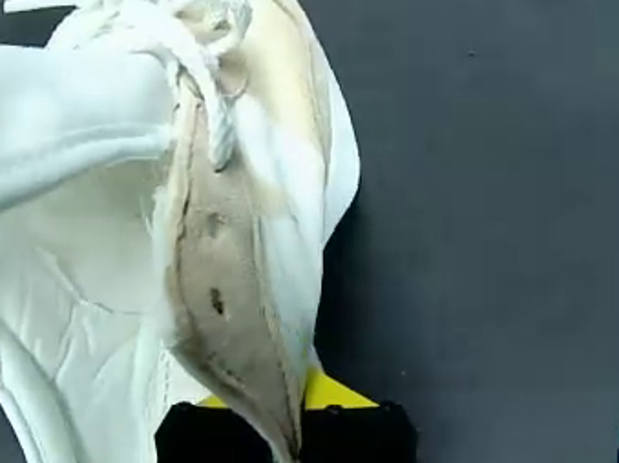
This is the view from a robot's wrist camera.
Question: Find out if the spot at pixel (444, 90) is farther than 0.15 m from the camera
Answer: Yes

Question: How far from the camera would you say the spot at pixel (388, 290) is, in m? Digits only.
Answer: 0.192

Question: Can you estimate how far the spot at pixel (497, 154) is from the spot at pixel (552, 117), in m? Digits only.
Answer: 0.051

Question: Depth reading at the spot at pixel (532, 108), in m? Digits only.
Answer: 0.193

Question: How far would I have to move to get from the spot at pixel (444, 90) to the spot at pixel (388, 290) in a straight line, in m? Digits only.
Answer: 0.114

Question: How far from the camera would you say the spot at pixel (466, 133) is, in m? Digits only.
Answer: 0.193

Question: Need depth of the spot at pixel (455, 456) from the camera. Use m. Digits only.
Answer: 0.188

